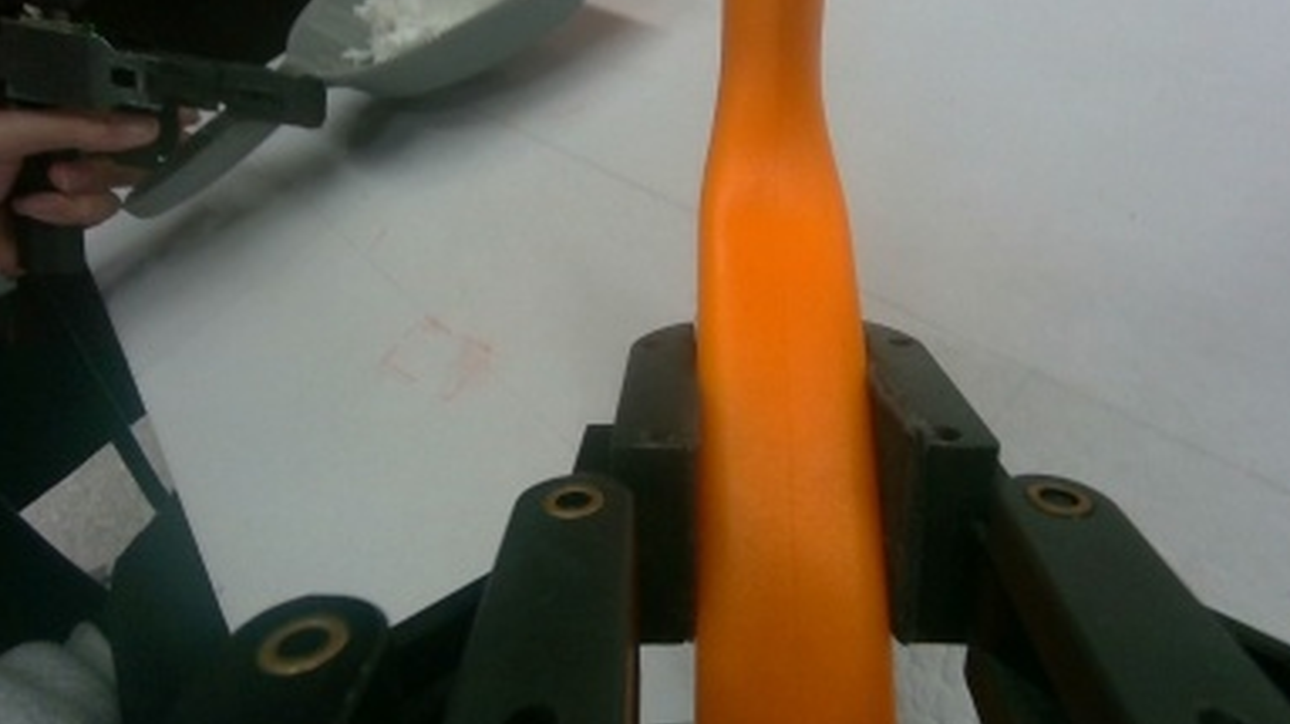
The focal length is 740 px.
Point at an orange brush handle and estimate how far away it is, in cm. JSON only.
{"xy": [793, 628], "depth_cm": 7.7}
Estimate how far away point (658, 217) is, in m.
0.274
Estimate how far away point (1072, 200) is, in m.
0.219
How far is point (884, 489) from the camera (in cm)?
8.4
